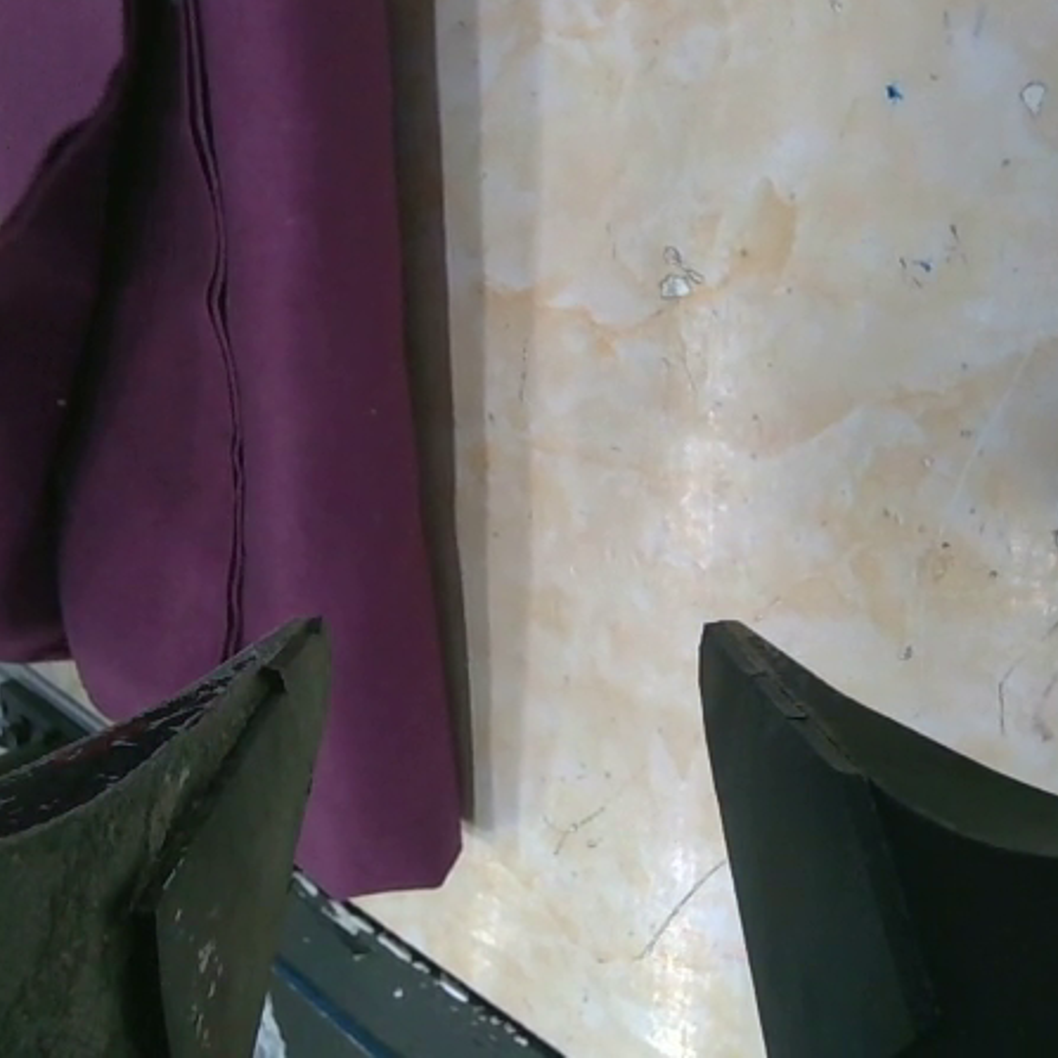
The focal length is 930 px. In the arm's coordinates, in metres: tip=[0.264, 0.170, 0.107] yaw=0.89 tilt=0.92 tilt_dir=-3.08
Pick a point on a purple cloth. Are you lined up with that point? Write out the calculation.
Purple cloth: pixel (121, 443)
Going straight down, the gripper lands at: (784, 511)
Gap right in the image ≈ -0.208 m
Gap up in the image ≈ -0.002 m
Image right, in the arm's axes = (cos(yaw), sin(yaw)) = (cos(0.89), sin(0.89)) = (0.629, 0.777)
Image up, in the arm's axes = (-sin(yaw), cos(yaw)) = (-0.777, 0.629)
Move = gap right · image right + gap up · image up = -0.208 · (0.629, 0.777) + (-0.002) · (-0.777, 0.629) = (-0.129, -0.163) m
Target = tip + move = (0.264, 0.170) + (-0.129, -0.163) = (0.135, 0.007) m
Distance to move = √((-0.129)² + (-0.163)²) = 0.208 m
Lined up (within 0.02 m)? 0.208 ≥ 0.02, so no
